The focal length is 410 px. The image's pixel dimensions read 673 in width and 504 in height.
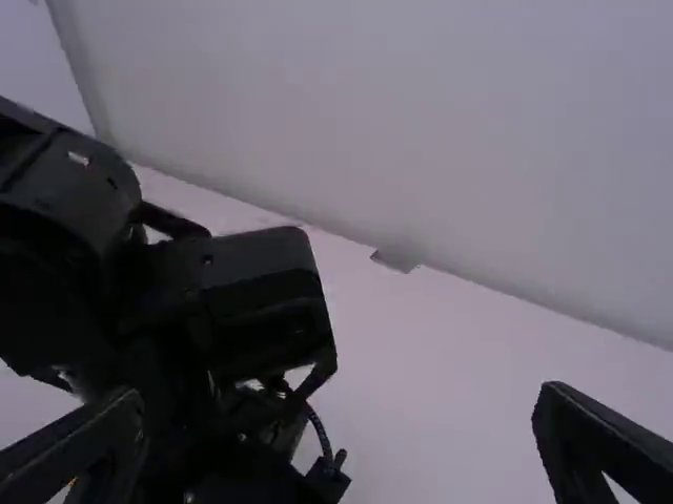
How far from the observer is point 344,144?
58.6 centimetres

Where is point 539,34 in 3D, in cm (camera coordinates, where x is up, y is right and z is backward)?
(21.7, 19.7, -39.7)

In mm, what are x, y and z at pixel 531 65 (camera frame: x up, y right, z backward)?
(194, 196, -413)

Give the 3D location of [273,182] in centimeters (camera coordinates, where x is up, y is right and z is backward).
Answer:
(12.7, -10.9, -70.2)

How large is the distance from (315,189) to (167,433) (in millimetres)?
509

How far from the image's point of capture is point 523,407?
0.393 meters

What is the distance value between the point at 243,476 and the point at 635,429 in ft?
0.607

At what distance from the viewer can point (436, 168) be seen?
525 mm

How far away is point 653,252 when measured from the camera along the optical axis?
43.1cm

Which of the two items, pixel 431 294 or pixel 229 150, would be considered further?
pixel 229 150

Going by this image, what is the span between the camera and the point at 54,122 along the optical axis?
0.162 metres

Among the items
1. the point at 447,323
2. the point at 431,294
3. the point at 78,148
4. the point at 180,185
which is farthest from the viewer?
the point at 180,185

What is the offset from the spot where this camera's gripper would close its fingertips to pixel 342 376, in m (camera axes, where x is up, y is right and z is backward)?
(-0.089, 0.004, -0.330)

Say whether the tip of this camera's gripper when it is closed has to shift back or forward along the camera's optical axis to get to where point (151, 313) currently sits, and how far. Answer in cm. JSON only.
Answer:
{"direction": "forward", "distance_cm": 5.3}

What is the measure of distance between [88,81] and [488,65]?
0.828 meters

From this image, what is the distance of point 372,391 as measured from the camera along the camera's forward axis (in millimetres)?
411

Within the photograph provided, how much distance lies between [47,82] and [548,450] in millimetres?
1035

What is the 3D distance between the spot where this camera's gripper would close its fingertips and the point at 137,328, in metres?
0.093

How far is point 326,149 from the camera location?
60.8 centimetres

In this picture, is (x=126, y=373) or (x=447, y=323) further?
(x=447, y=323)

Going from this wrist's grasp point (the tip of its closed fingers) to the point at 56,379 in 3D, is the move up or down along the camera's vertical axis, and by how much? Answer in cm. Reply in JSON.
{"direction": "down", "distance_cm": 1.9}

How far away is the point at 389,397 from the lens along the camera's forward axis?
405mm

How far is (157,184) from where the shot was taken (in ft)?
2.594

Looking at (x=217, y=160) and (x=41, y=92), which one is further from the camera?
(x=41, y=92)

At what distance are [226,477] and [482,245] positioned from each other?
43.6 centimetres

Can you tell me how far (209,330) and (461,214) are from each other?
0.442 metres

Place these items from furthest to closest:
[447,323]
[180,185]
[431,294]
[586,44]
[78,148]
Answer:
[180,185] > [431,294] > [447,323] > [586,44] > [78,148]
